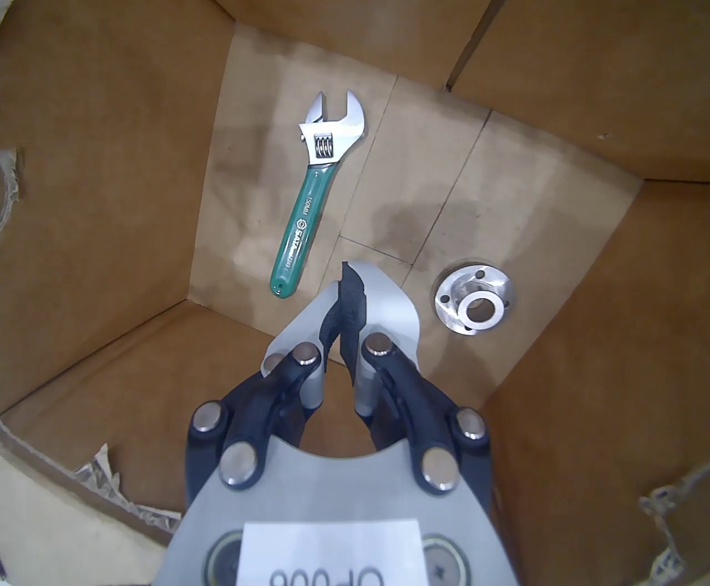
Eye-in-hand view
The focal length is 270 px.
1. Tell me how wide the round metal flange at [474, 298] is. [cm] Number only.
4.8
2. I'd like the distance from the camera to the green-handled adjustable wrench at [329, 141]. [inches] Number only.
6.9
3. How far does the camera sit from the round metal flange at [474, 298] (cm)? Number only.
17.9
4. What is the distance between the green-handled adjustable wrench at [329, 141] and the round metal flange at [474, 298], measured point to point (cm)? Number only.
14.4
